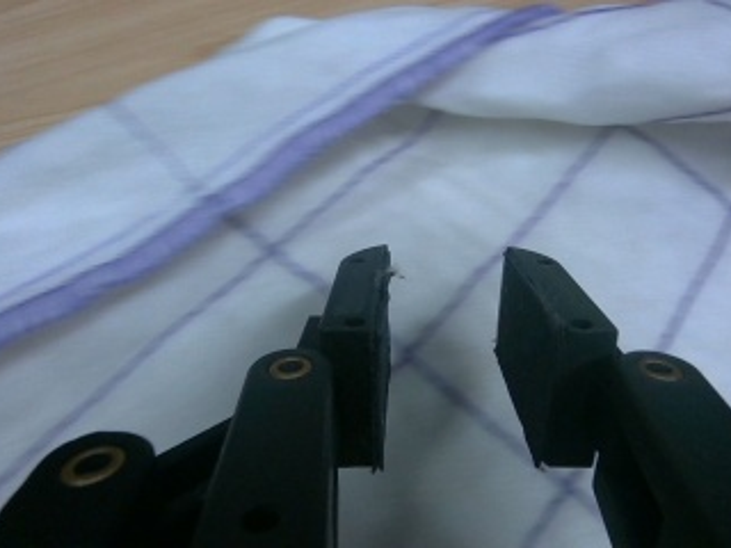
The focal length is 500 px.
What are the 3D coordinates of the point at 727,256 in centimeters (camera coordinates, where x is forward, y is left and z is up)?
(13.6, -10.5, 0.5)

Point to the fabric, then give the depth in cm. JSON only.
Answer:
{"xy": [199, 172], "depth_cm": 14.8}

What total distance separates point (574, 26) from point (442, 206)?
0.235ft

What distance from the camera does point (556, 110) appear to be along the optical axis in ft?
0.495

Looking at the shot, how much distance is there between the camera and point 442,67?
0.495 feet

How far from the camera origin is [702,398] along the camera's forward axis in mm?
61

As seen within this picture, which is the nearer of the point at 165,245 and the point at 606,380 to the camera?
the point at 606,380

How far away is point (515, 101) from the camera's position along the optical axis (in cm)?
15.1

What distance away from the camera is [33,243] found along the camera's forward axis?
136mm

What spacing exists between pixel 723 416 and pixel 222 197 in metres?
0.127

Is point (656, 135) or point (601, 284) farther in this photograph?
point (656, 135)

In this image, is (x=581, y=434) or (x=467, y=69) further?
(x=467, y=69)

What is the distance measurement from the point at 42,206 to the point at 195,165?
0.042 metres

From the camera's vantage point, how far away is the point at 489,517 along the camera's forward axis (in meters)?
0.104

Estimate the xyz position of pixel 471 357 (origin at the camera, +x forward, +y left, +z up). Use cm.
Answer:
(12.1, -2.6, -2.1)

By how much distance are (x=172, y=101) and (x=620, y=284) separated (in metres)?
0.147

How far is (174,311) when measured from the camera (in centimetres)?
12.7

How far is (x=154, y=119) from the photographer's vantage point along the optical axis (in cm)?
15.8
